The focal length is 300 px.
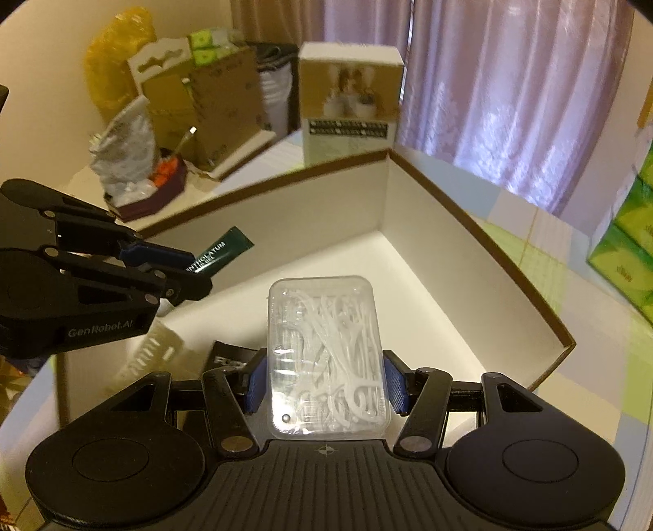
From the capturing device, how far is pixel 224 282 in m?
0.31

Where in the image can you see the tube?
(223, 252)

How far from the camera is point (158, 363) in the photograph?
235 mm

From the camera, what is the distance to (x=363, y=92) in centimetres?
32.8

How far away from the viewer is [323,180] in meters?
0.27

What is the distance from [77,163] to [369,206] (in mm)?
1513

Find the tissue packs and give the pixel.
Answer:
(629,245)

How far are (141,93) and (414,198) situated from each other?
115.7cm

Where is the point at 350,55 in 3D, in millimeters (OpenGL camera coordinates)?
(34, 276, -299)

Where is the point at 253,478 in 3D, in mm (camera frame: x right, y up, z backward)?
(-13, -36, -47)

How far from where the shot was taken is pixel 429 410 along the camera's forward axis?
0.07m

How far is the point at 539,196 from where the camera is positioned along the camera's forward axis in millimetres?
1049

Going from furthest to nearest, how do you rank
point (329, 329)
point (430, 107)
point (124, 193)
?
point (430, 107)
point (124, 193)
point (329, 329)

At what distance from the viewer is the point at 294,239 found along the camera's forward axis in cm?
30.9

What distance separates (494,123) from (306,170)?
3.779 ft

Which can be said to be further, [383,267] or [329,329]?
[383,267]

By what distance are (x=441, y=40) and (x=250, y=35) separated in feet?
3.38

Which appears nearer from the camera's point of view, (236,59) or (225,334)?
(225,334)

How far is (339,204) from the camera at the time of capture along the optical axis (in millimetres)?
297
